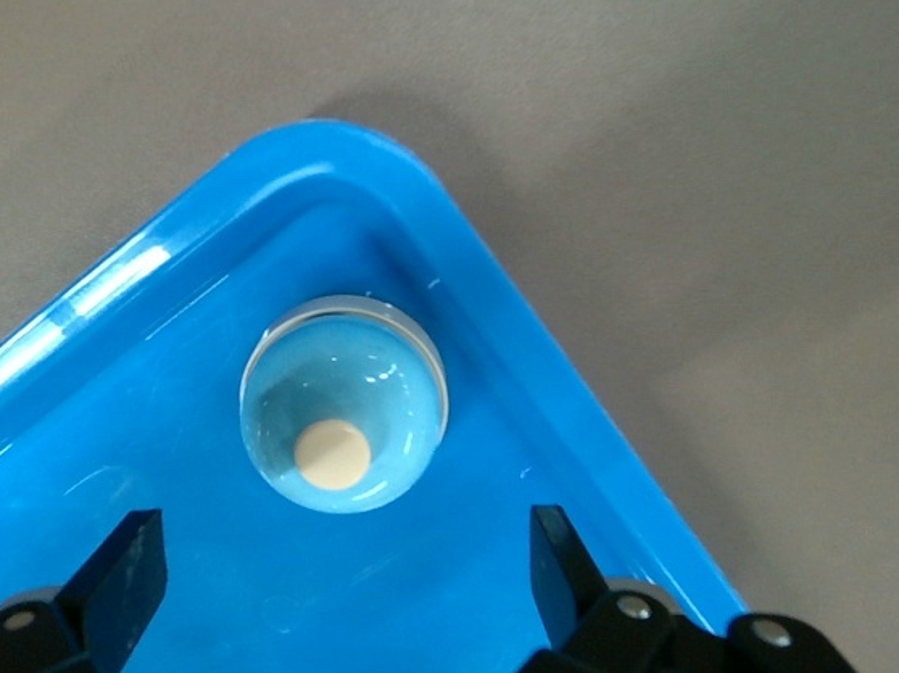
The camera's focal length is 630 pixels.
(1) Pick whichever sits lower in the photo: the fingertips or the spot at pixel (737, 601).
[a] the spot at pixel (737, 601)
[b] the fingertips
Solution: [a] the spot at pixel (737, 601)
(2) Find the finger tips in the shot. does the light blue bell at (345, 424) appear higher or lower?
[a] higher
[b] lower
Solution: [a] higher
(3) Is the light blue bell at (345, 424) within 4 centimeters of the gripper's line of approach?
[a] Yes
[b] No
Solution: [a] Yes
